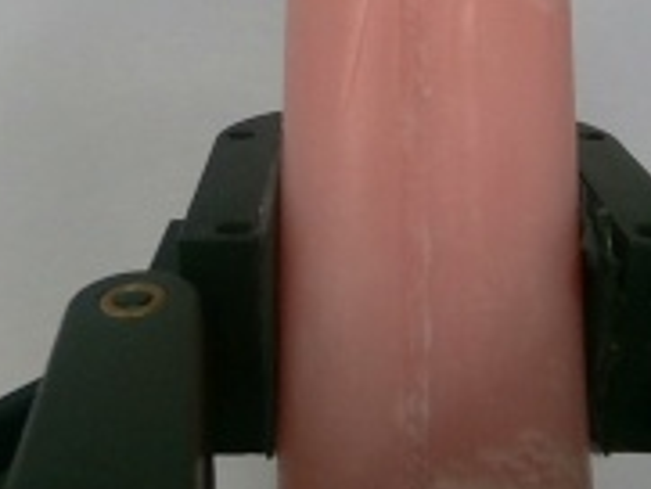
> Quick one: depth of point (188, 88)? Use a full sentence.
From the lens, point (188, 88) is about 0.179 m away.
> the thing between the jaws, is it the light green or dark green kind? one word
Pink
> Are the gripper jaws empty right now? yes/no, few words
No, something's between them
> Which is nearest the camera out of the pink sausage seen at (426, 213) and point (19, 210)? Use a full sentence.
Comparing the pink sausage seen at (426, 213) with point (19, 210), the nearer to the camera is the pink sausage seen at (426, 213).
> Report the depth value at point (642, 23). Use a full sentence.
The distance from the camera to point (642, 23) is 0.177 m.
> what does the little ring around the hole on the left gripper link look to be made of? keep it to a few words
Brass or similar metal
